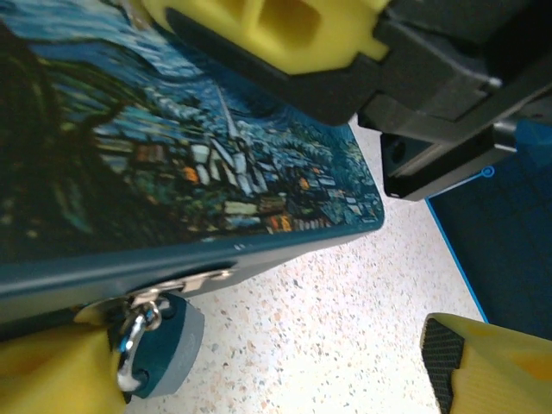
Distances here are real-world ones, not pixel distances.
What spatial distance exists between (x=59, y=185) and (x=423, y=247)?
0.419 metres

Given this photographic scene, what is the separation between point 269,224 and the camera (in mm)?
65

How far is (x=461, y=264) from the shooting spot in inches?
21.29

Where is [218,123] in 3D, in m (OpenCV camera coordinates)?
(-0.011, -0.016, 0.064)

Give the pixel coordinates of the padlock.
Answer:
(169, 349)

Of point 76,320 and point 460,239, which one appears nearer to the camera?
point 76,320

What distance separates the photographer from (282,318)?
0.168m

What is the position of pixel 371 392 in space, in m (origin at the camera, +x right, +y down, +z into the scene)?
(0.056, 0.110, 0.197)

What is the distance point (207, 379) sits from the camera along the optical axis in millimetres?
124

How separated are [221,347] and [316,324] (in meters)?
0.069

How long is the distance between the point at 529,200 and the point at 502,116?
0.548 metres

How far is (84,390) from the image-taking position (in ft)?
0.222

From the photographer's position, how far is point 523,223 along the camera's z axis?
0.492 metres

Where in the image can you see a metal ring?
(130, 335)

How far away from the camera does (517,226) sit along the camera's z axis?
0.496 m

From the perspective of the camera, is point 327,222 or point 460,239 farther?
point 460,239

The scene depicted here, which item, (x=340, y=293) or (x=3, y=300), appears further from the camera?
(x=340, y=293)

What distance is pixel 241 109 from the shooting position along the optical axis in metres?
0.070

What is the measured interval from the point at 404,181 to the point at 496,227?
517 mm
